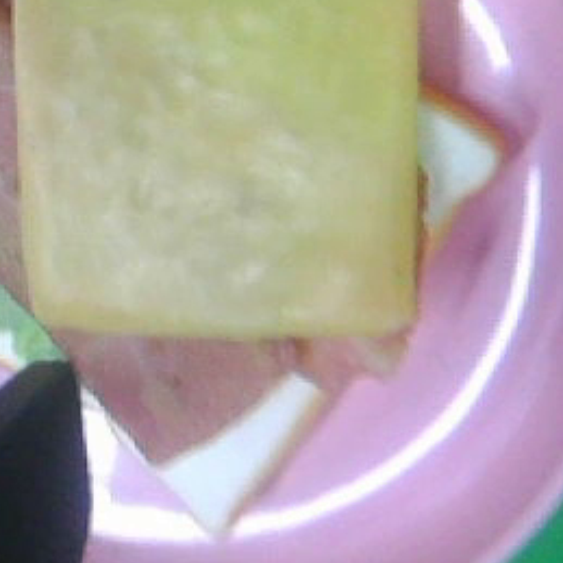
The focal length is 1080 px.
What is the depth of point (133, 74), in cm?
22.3
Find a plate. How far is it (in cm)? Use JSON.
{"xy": [433, 472], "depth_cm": 24.4}
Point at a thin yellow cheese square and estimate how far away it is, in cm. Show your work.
Location: (216, 59)
Edges: (18, 121), (414, 121)
Apparent span = 414 - 18 = 396 px
Actual span ~ 8.1 cm
Distance = focal length * actual span / apparent span = 1080 * 8.1 / 396 = 22.1 cm
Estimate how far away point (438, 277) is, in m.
0.245
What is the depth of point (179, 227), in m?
0.224
